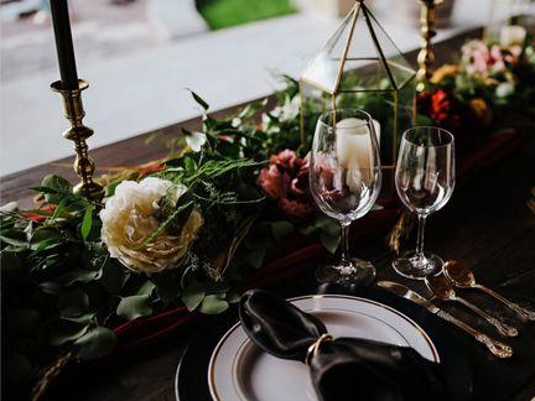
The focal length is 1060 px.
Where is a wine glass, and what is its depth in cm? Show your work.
Location: (346, 183)
Endpoints: (344, 109), (346, 284)
Apparent span = √((346 - 344)² + (284 - 109)²) = 175 px
True span ≈ 20.8 cm
Distance from the camera = focal length × true span / apparent span = 1060 × 20.8 / 175 = 126.0 cm
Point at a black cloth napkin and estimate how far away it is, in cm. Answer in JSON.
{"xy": [358, 381], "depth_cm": 107.4}
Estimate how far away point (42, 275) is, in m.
1.216
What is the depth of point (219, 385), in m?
1.120
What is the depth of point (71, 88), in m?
1.245
